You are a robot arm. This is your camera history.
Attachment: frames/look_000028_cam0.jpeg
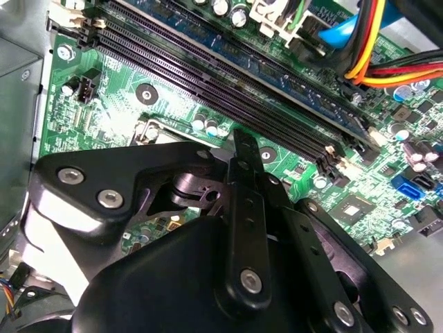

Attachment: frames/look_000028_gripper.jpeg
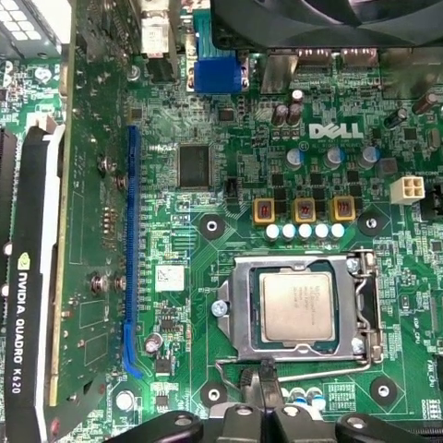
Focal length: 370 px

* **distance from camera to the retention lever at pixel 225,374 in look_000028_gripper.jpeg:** 16.2 cm
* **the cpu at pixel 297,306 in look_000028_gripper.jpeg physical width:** 3.2 cm
